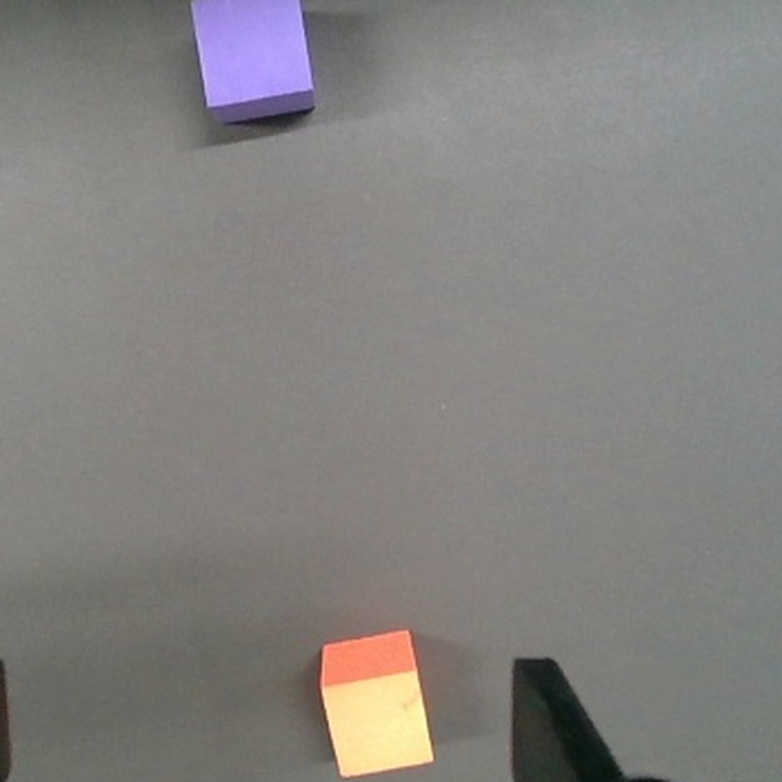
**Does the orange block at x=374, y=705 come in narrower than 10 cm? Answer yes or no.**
Yes.

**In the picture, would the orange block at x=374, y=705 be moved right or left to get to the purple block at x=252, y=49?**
left

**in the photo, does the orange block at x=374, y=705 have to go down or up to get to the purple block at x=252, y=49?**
up

